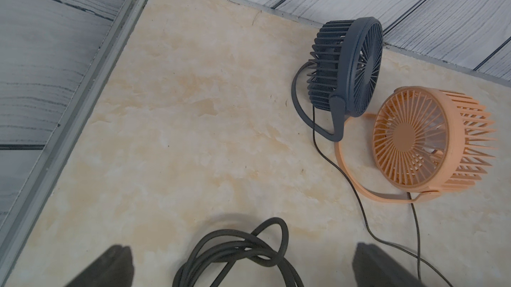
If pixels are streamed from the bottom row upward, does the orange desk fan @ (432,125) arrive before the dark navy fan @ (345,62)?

yes

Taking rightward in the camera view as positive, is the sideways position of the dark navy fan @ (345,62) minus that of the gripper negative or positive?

positive

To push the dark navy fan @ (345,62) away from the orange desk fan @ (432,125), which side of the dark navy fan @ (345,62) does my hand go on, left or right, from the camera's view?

right

